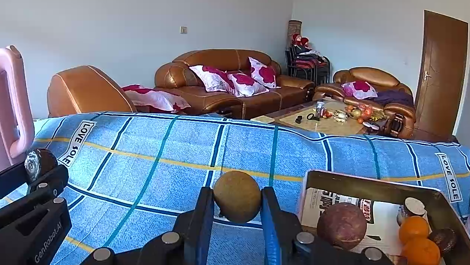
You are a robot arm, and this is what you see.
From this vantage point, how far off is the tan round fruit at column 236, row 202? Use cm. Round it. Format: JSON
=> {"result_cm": 11}
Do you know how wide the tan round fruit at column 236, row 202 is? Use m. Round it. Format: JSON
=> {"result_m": 0.02}
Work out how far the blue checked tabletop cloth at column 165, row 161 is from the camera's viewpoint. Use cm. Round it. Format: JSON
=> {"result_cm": 30}
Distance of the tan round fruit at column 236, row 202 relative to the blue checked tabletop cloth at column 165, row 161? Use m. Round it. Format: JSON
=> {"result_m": 0.22}
